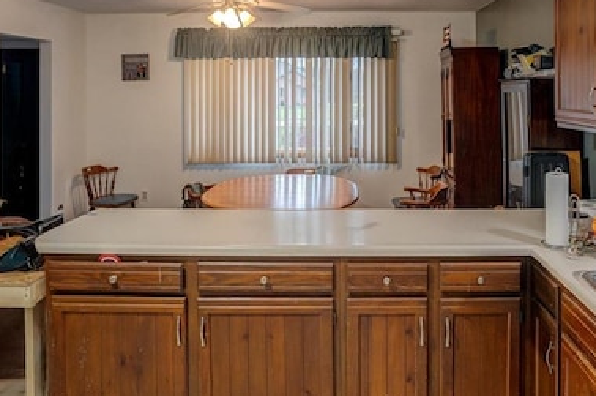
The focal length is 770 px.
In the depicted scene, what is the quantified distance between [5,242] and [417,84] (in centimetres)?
483

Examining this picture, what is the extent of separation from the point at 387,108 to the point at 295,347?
5031mm

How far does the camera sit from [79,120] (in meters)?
7.77

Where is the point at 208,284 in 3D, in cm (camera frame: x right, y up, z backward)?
(-33, -32, -288)

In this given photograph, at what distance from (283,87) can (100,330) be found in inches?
198

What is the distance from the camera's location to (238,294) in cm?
287

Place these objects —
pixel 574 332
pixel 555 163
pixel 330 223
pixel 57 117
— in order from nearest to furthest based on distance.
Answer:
pixel 574 332, pixel 330 223, pixel 555 163, pixel 57 117

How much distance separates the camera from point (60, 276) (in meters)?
2.96

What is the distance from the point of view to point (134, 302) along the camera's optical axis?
9.56ft

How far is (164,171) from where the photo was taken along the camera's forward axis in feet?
26.0

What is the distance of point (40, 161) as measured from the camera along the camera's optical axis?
7206mm

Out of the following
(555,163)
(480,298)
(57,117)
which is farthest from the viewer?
(57,117)

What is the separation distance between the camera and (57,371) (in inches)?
118

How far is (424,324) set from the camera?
2803mm

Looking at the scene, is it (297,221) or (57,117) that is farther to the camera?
(57,117)

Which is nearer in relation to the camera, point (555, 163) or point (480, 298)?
point (480, 298)

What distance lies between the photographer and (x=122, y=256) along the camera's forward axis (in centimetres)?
291

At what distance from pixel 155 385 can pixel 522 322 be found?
1407 mm

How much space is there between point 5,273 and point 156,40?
5148 millimetres

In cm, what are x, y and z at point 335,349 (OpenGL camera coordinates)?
(14, -57, -286)

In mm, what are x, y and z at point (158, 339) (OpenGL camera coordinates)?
(-523, -536, -2922)

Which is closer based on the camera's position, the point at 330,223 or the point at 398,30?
the point at 330,223

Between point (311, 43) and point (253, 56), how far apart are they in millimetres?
588
